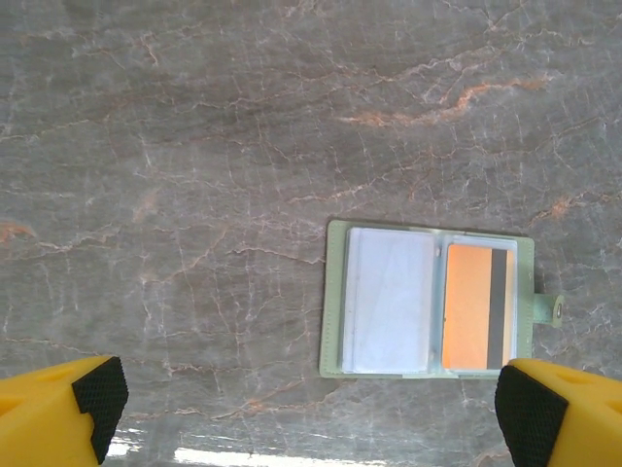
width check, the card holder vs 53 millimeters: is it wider yes
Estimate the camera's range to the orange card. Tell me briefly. The depth is 268 millimeters.
